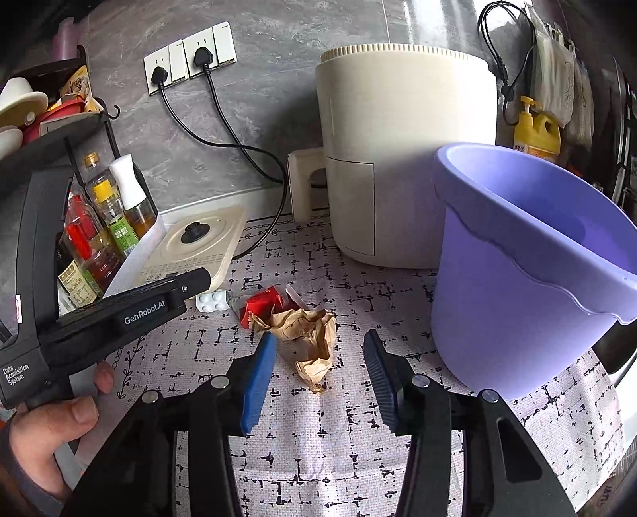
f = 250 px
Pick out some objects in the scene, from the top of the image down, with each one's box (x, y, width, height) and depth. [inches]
1. white air fryer: [288, 44, 209, 224]; 6.8 in
2. cream plastic lid: [109, 154, 38, 56]; 13.8 in
3. white cap bottle: [109, 154, 47, 85]; 14.7 in
4. cream plastic lid: [136, 205, 110, 87]; 13.2 in
5. red wrapper: [240, 286, 44, 43]; 9.5 in
6. crumpled brown paper: [250, 309, 86, 84]; 8.2 in

